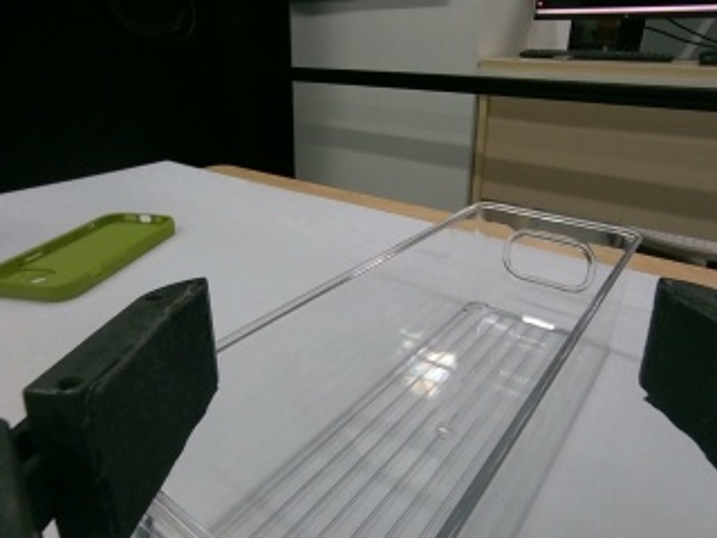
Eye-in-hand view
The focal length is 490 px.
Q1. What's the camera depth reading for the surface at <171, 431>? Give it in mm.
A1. It's 78 mm away.

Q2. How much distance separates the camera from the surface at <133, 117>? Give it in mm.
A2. Approximately 1514 mm.

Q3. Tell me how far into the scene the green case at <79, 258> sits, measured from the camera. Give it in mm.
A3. Roughly 414 mm from the viewpoint.

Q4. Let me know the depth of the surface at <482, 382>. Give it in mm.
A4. Close to 259 mm.

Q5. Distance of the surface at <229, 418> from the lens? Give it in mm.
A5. Maybe 186 mm.

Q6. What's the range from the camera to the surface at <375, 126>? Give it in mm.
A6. Somewhere near 1710 mm.

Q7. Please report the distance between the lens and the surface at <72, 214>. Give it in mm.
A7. Roughly 523 mm.

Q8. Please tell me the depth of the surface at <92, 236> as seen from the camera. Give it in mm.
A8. The depth is 459 mm.

